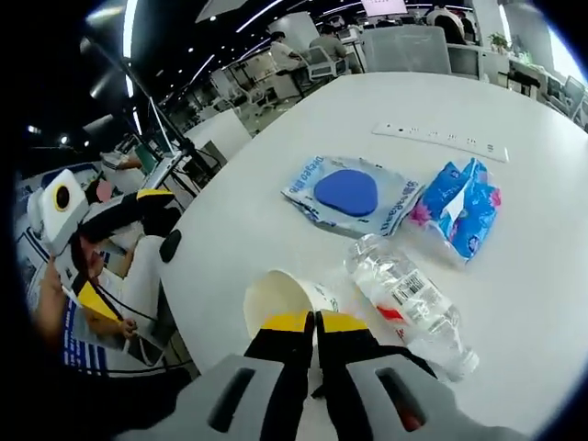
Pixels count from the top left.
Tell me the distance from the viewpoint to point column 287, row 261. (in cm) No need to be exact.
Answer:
approx. 28 cm
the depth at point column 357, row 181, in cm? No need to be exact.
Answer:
approx. 30 cm
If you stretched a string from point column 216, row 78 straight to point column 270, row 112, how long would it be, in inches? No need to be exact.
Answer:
approx. 95 in
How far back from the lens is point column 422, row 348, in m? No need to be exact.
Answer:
approx. 0.12 m
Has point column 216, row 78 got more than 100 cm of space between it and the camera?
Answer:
yes
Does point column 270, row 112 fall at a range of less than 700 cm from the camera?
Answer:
yes
